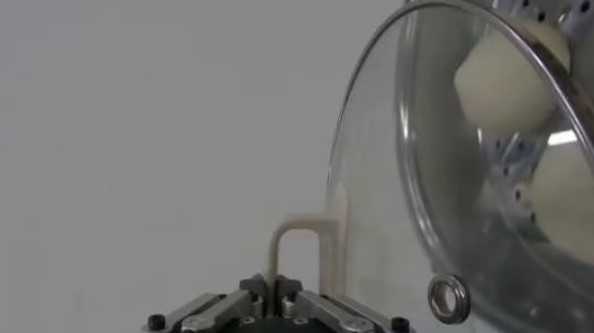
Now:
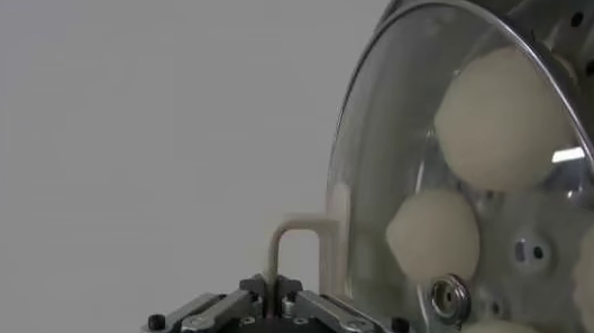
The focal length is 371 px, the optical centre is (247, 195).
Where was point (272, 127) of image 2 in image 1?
[308, 37]
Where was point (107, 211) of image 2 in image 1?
[144, 127]
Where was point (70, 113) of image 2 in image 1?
[104, 28]
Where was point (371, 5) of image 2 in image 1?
out of view
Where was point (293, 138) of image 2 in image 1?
[331, 48]
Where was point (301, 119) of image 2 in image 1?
[338, 28]
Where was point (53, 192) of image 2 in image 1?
[91, 109]
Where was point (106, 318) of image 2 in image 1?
[147, 233]
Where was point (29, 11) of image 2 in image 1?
out of view
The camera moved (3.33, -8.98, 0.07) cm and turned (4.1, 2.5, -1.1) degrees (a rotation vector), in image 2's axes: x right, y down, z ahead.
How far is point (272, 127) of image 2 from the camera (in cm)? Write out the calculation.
Match in image 1: (308, 37)
Lens distortion: small
Without the rotation = (308, 37) rotated by (-4.1, -2.5, 1.1) degrees = (293, 69)
Disparity in y = 69 - 127 = -58 px
Pixels from centre = 69 - 195 = -126 px
Depth = (focal length × move down - pixels from centre × move ahead) / disparity = (371 × (-8.98) - (-126) × 0.07) / (-58) = (-3331.58 - (-8.82)) / (-58) = -3322.76 / (-58) = 57.3 cm
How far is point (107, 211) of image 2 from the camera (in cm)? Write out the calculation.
Match in image 1: (144, 127)
Lens distortion: small
Without the rotation = (144, 127) rotated by (-4.1, -2.5, 1.1) degrees = (129, 151)
Disparity in y = 151 - 211 = -60 px
Pixels from centre = 151 - 195 = -44 px
Depth = (focal length × move down - pixels from centre × move ahead) / disparity = (371 × (-8.98) - (-44) × 0.07) / (-60) = (-3331.58 - (-3.08)) / (-60) = -3328.5 / (-60) = 55.5 cm
